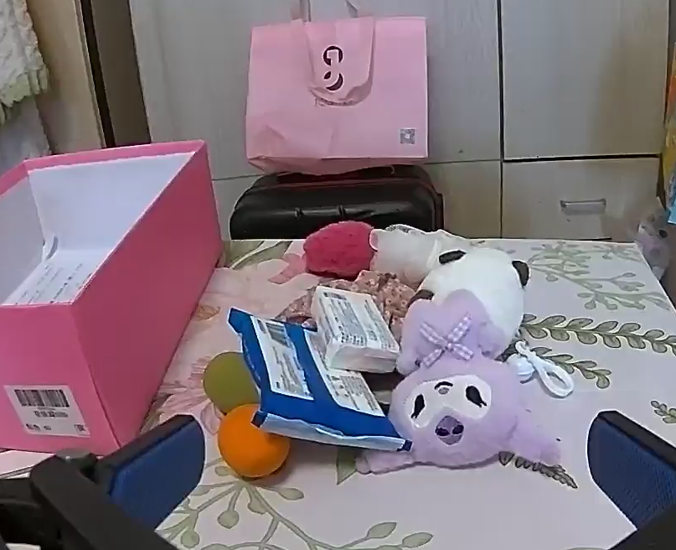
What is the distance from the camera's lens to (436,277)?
1.282 ft

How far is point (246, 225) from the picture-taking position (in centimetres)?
107.0

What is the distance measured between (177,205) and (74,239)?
0.21m

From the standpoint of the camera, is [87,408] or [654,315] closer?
[87,408]

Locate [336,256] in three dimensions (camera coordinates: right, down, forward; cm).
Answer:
(-0.1, -1.5, 52.4)

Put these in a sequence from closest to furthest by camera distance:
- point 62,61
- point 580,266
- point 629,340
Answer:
point 629,340 < point 580,266 < point 62,61

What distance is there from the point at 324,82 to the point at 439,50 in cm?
23.9

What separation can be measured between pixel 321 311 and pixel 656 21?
103.9cm

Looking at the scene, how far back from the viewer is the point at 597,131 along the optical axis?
1.16m

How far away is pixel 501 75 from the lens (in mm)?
1126

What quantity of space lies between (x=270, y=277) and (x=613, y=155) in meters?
0.93

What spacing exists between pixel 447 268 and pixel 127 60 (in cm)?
124.7

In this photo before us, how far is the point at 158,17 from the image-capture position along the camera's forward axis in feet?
3.64

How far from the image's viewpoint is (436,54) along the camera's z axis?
1117 millimetres

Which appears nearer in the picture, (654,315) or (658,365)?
(658,365)

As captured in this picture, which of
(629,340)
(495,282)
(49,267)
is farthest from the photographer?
(49,267)

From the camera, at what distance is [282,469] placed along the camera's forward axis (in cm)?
34.3

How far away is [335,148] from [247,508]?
810 mm

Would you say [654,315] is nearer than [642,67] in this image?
Yes

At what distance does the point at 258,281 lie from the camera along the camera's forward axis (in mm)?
544

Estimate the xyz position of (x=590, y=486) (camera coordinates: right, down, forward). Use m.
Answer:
(0.134, 0.115, 0.303)

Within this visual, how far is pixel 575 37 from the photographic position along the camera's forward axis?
107.5 centimetres

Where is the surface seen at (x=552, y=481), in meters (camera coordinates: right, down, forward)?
(0.114, 0.112, 0.310)
